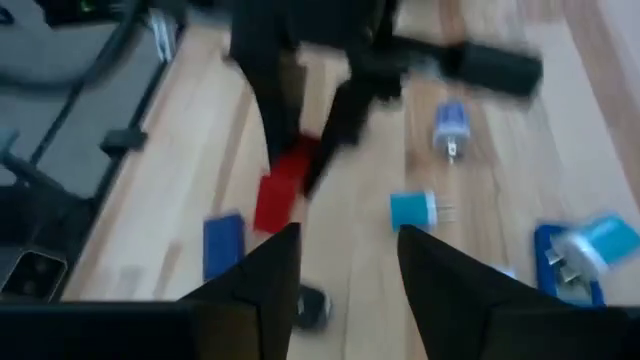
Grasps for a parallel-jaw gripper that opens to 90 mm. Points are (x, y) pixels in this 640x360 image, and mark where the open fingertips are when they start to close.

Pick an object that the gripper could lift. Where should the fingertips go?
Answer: [[415, 260], [419, 179]]

